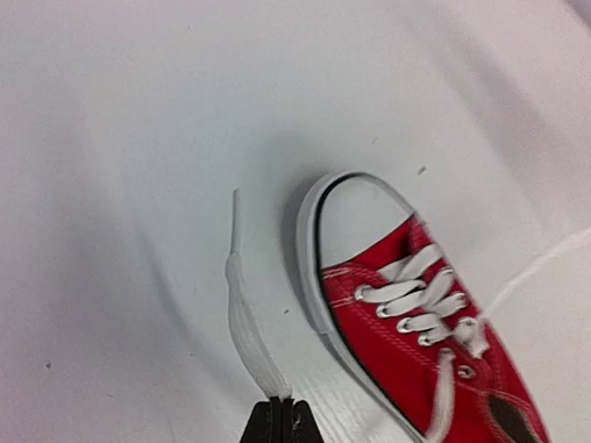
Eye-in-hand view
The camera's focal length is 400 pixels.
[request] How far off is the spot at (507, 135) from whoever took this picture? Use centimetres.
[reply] roughly 28.9 cm
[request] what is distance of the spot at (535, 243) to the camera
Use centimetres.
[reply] roughly 26.6 cm
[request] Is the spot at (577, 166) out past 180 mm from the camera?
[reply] yes
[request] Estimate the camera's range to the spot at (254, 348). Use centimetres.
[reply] roughly 21.6 cm
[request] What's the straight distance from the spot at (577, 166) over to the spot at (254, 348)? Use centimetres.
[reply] roughly 31.7 cm
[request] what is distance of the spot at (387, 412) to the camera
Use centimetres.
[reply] roughly 21.7 cm
